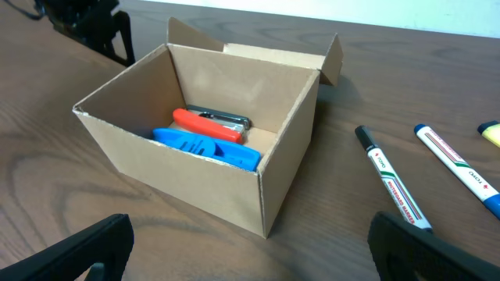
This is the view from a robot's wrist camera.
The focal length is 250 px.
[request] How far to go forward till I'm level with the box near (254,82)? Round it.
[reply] 21 cm in the pointing direction.
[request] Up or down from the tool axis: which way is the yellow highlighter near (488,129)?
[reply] The gripper should go down.
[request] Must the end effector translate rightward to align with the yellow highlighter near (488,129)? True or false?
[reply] true
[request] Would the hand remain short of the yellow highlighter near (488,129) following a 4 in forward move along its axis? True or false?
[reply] true
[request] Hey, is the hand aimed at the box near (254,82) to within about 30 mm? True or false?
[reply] true
